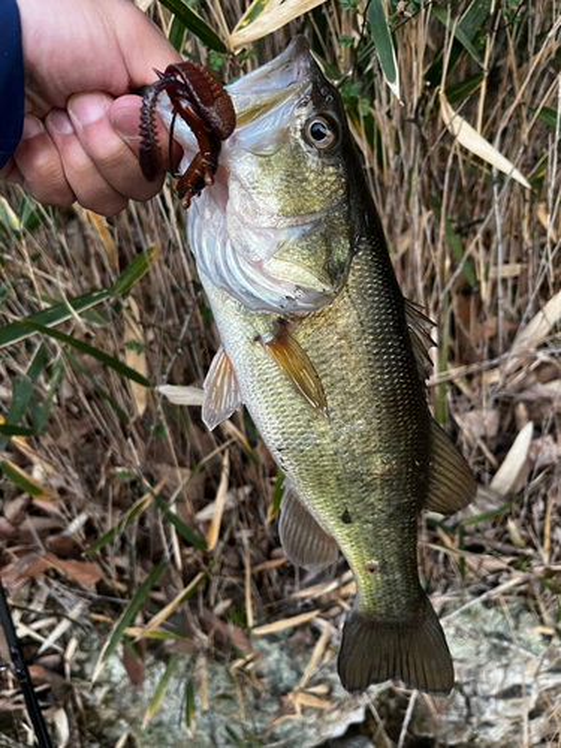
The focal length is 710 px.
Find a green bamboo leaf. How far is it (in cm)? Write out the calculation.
Location: (89, 352)
Opposite edges: (21, 320), (150, 383)
Size in the image = √((150 − 21)² + (383 − 320)²) = 144 px
Real size ≈ 9.2 cm
Depth = focal length × real size / size in the image = 710 × 9.2 / 144 = 45.4 cm
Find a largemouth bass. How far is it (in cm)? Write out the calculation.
Location: (328, 361)
Opposite edges: (252, 74), (409, 684)
Size in the image = √((409 − 252)² + (684 − 74)²) = 630 px
Real size ≈ 31.0 cm
Depth = focal length × real size / size in the image = 710 × 31.0 / 630 = 34.9 cm
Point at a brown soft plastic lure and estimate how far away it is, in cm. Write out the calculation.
Location: (196, 115)
Opposite edges: (184, 207), (190, 62)
Size in the image = √((190 − 184)² + (207 − 62)²) = 145 px
Real size ≈ 5.8 cm
Depth = focal length × real size / size in the image = 710 × 5.8 / 145 = 28.4 cm
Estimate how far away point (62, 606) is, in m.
0.574
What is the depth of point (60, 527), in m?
0.586
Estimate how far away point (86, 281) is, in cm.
51.4
